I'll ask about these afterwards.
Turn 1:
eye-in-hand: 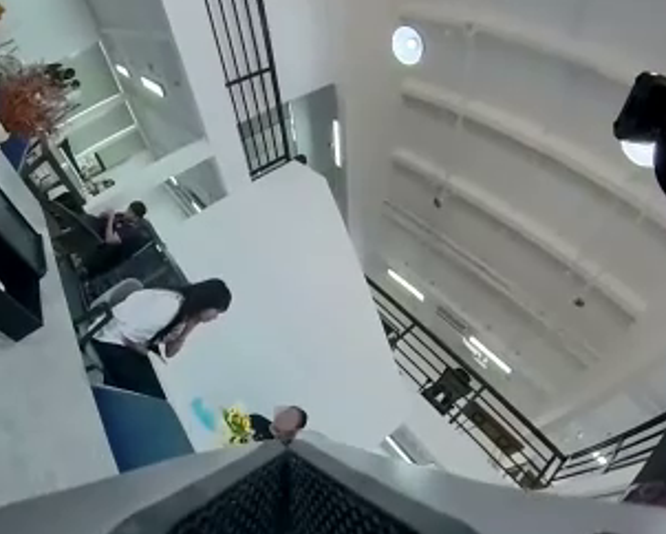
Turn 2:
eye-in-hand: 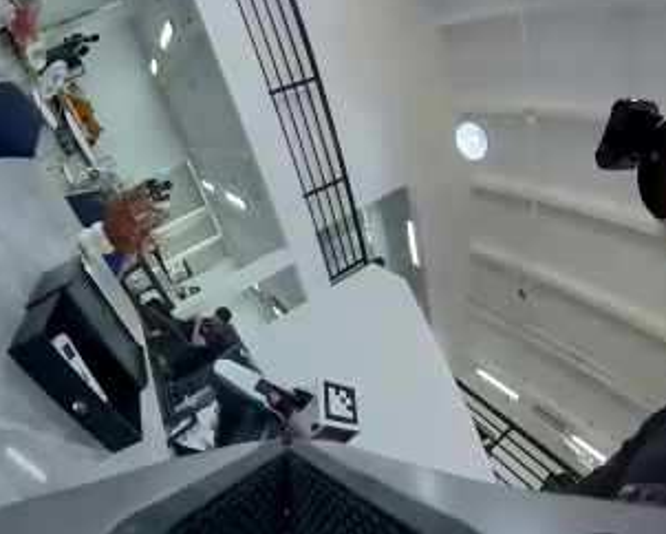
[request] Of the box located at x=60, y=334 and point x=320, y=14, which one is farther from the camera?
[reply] point x=320, y=14
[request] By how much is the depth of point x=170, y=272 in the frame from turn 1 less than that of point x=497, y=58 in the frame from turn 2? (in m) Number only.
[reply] 0.87
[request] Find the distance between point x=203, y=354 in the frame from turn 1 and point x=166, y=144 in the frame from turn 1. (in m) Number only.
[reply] 3.90
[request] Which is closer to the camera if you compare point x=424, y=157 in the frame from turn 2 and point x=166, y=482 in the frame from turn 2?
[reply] point x=166, y=482 in the frame from turn 2
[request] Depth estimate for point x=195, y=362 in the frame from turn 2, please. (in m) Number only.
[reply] 3.31
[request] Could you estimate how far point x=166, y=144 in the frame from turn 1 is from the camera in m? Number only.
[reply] 4.95
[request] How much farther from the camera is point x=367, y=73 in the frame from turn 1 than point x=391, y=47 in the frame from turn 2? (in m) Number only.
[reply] 0.65
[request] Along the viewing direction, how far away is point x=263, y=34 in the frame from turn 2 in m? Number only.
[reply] 3.49
